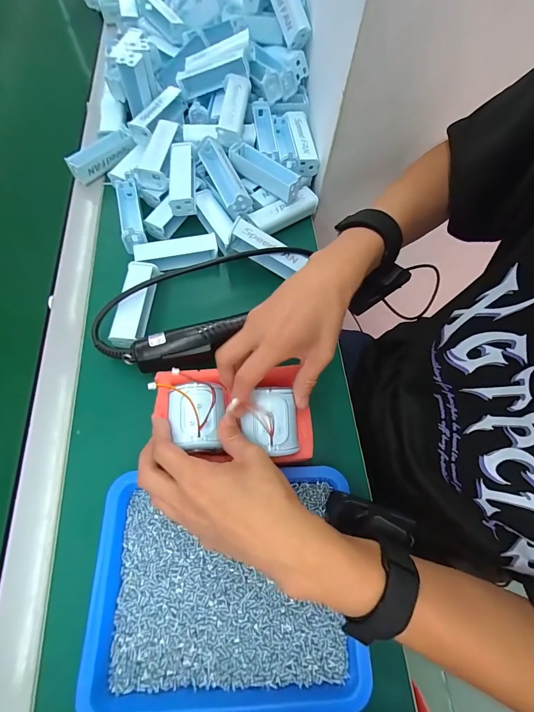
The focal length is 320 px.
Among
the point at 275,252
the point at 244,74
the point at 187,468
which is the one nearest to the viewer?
the point at 187,468

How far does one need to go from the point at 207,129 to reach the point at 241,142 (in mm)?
73

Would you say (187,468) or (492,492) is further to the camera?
(492,492)

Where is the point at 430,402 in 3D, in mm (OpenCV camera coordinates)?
(170, 48, 336)

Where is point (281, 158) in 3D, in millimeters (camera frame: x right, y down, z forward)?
(20, -262, 429)

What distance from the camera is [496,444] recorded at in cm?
26.9

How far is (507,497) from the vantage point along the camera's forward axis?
0.250 m

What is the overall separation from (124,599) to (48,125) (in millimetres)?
1618

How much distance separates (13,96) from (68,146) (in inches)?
8.37

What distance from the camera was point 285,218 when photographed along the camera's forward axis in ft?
1.441

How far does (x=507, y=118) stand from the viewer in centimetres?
24.5

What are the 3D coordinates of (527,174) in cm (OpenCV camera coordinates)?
(18.5, -12.9, 23.0)

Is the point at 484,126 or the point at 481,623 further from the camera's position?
the point at 484,126

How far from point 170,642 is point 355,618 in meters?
0.156

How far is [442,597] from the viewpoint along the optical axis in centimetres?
21.6

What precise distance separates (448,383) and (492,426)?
0.176 ft

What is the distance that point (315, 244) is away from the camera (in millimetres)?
488

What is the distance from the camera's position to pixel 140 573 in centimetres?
27.9

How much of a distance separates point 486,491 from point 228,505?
0.701 ft

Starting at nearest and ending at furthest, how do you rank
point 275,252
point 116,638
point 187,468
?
point 187,468
point 116,638
point 275,252

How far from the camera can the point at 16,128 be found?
1.188m

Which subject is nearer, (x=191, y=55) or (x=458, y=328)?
(x=458, y=328)

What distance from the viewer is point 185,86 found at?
1.540 feet
